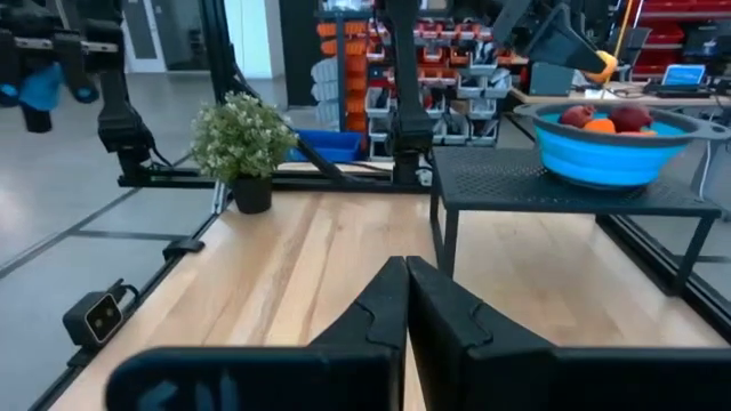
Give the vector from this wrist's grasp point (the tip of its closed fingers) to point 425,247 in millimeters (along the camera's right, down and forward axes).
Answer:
(85, 48, 494)

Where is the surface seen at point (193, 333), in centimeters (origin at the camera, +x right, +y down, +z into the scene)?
(-20.8, 15.3, 43.7)

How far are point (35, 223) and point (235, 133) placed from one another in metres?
2.66

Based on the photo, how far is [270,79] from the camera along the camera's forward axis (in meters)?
5.00

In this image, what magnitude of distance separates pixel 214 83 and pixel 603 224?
771 mm

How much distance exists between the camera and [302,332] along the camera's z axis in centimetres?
44.0

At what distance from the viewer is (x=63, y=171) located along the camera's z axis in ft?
10.37

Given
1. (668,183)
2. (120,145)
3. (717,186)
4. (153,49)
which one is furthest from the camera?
(153,49)

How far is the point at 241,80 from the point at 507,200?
54.0cm

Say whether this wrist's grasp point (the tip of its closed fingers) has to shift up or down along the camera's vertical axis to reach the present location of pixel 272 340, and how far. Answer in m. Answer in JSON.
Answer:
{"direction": "down", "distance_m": 0.139}

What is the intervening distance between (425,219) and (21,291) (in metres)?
2.15

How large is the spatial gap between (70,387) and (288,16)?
4409 mm

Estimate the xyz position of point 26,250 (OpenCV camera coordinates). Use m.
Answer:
(-1.957, 0.253, 2.089)

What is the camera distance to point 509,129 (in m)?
3.70

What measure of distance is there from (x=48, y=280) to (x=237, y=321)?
203.4cm

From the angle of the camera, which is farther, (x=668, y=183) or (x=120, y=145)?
(x=120, y=145)

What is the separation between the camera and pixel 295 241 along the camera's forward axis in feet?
2.04

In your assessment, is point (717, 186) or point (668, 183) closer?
point (668, 183)

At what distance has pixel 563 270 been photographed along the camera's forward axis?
1.796ft

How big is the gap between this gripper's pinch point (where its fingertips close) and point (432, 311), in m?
0.04

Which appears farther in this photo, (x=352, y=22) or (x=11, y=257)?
(x=352, y=22)

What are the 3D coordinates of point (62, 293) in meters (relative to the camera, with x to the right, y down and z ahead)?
(-1.479, 0.425, 1.762)

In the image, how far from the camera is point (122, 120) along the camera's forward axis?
74.5cm

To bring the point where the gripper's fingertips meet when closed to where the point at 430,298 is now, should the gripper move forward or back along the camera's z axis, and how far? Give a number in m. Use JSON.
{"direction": "back", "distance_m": 0.033}

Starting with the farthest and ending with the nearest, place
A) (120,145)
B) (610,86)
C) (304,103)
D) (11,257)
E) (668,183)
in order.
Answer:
1. (304,103)
2. (610,86)
3. (11,257)
4. (120,145)
5. (668,183)

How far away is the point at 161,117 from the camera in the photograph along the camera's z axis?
13.268 ft

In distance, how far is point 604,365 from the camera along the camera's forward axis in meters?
0.03
